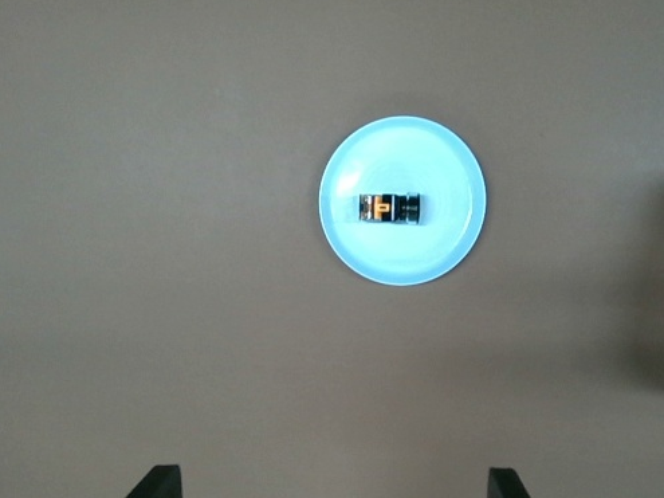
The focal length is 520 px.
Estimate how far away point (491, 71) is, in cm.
56.7
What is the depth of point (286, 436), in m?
0.655
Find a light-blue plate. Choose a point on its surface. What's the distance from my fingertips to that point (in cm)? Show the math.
Where the fingertips would meet: at (335, 496), depth ≈ 16.4 cm
Light-blue plate: at (400, 156), depth ≈ 58.2 cm
Forward = object depth - fingertip depth = 58.2 - 16.4 = 41.8 cm
Right of the fingertips ≈ 4.7 cm
Down from the fingertips ≈ -22.3 cm
Total distance = sqrt(forward^2 + right^2 + down^2) = sqrt(41.8^2 + 4.7^2 + (-22.3)^2) = 47.6 cm
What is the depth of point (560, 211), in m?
0.586
